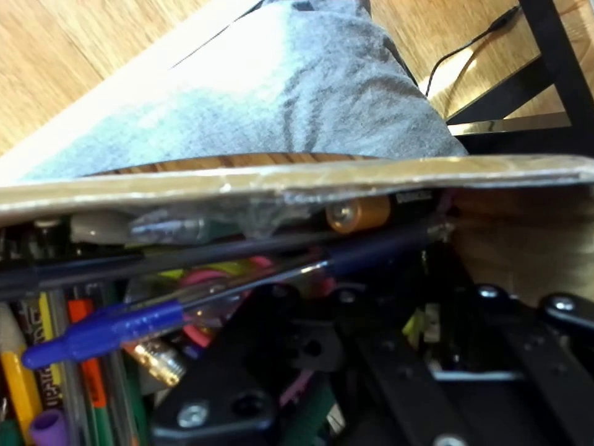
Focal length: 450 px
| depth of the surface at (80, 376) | 14.4 cm |
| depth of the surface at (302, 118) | 67.7 cm |
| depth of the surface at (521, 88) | 117.1 cm |
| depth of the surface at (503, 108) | 115.2 cm |
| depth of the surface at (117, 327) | 11.8 cm |
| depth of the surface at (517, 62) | 127.0 cm |
